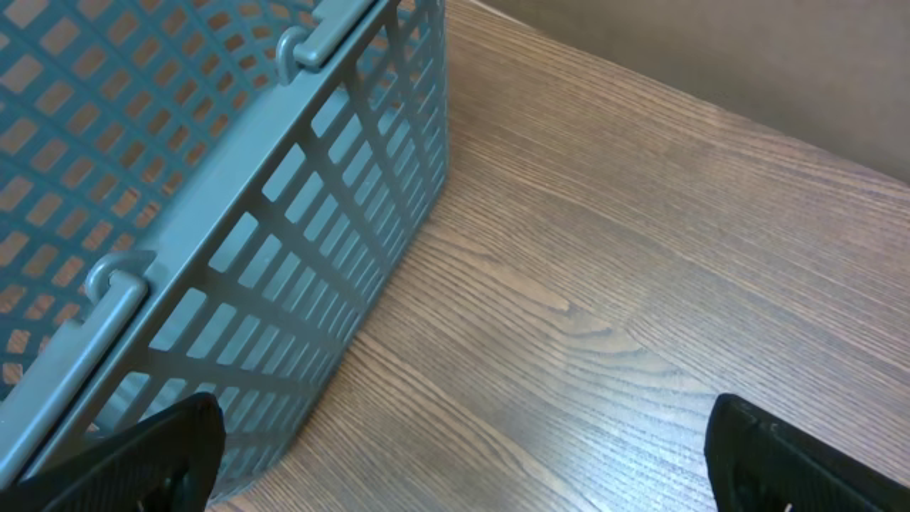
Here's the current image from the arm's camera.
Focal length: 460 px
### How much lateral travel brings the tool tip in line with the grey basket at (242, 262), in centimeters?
Left: 9 cm.

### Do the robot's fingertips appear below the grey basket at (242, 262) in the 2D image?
Yes.

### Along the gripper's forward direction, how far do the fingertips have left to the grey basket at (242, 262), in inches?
Around 4 in.

